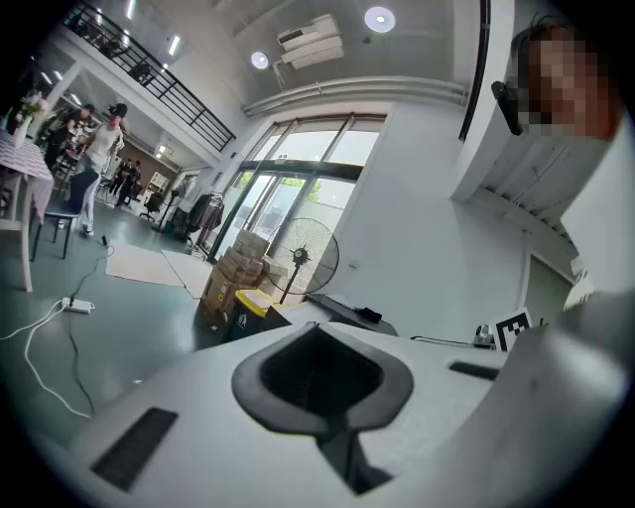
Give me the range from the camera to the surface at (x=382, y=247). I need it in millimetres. about 1570 mm
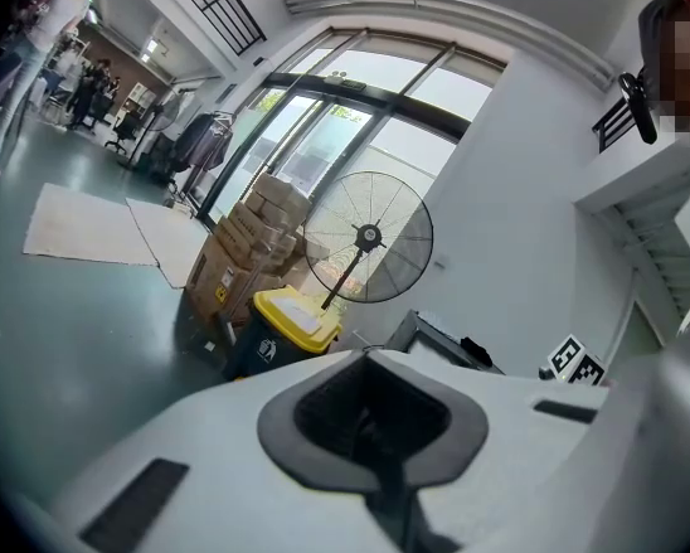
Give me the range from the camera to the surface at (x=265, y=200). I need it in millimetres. about 1133 mm
